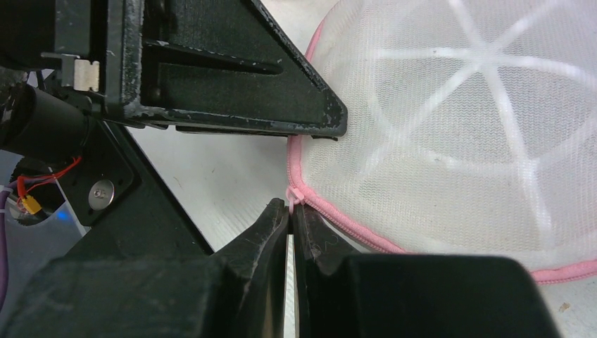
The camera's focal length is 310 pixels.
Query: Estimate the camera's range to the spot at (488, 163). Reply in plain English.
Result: The camera is separated from the spot at (488, 163) by 15.2 cm.
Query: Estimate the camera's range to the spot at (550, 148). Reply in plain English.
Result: The camera is separated from the spot at (550, 148) by 15.1 cm.
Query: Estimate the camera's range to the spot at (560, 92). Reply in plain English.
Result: The camera is separated from the spot at (560, 92) by 15.7 cm.
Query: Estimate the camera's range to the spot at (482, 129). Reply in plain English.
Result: The camera is separated from the spot at (482, 129) by 15.5 cm.
